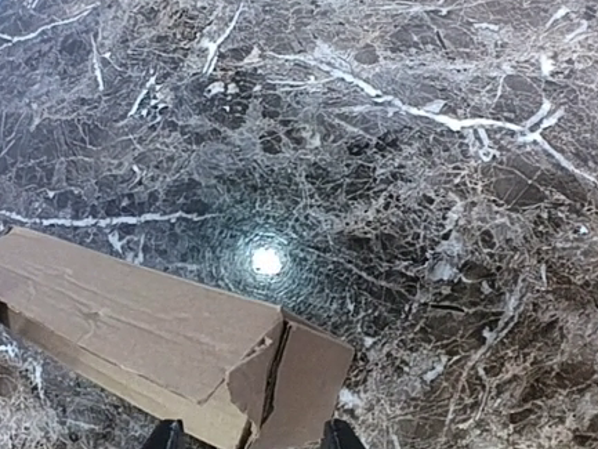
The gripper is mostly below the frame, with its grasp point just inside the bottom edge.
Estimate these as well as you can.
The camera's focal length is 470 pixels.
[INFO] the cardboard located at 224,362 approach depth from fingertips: 4.6 cm
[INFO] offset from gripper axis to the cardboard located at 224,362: 0.9 cm to the left, 2.1 cm down
